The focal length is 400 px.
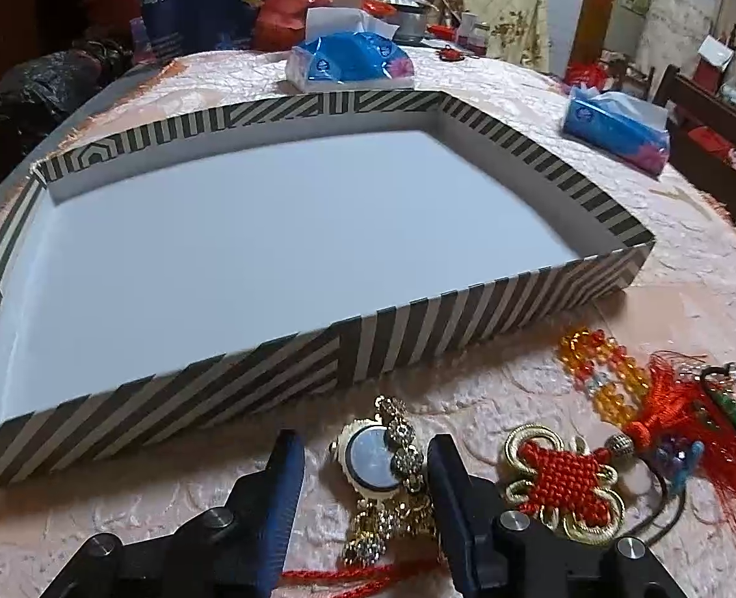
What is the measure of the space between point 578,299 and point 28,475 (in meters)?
0.245

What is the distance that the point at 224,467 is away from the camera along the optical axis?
0.114 metres

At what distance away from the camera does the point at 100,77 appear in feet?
2.184

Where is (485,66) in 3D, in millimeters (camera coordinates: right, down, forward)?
(215, -440, 638)

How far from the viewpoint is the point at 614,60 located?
2.409 m

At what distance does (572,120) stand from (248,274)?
41.4 centimetres

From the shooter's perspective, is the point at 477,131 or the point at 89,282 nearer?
the point at 89,282

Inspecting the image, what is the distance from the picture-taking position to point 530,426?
0.428 feet

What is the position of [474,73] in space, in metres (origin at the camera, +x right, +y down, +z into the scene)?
(0.178, -0.389, 0.589)

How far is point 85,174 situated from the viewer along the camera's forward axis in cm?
21.9

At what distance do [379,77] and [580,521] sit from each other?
44.8 cm

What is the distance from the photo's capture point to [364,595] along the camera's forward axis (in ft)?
0.294

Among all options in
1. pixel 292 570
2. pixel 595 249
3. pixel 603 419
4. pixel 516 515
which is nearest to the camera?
pixel 516 515

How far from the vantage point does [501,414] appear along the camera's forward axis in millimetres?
136

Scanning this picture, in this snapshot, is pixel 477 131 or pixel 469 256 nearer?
pixel 469 256

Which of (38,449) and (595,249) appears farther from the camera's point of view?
(595,249)

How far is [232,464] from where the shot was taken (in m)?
0.115

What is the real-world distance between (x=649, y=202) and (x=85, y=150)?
468 millimetres

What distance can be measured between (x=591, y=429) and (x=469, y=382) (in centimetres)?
5.4

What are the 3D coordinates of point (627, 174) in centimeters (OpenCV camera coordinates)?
(27.3, -14.2, 34.9)

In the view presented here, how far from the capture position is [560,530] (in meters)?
0.098

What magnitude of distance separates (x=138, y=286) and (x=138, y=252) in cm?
2.9

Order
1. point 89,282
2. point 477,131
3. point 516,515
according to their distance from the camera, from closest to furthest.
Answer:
point 516,515 < point 89,282 < point 477,131
